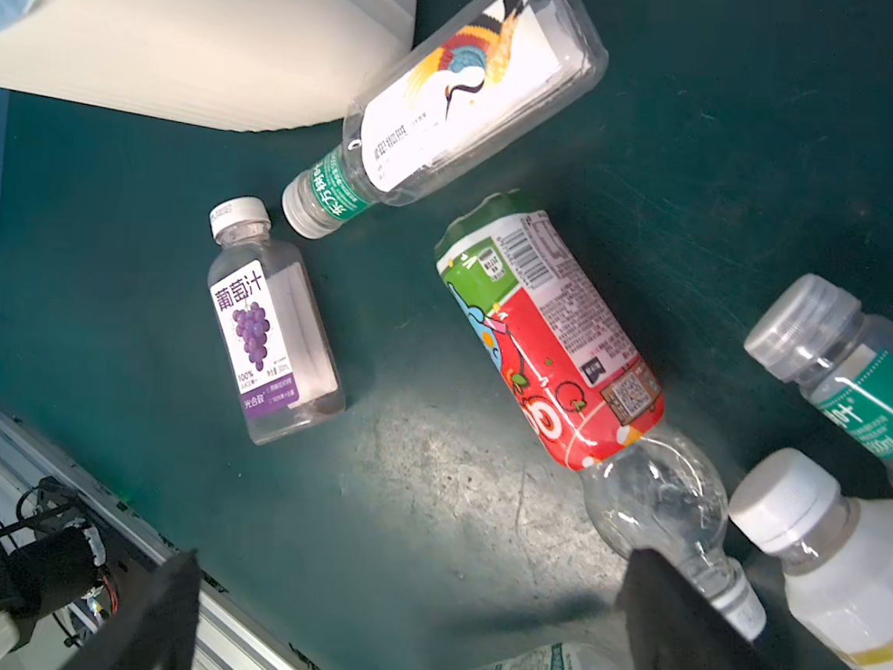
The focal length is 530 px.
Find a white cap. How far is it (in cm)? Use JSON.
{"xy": [787, 490], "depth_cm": 21.1}
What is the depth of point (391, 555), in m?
0.355
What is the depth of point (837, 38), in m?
0.231
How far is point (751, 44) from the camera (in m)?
0.247
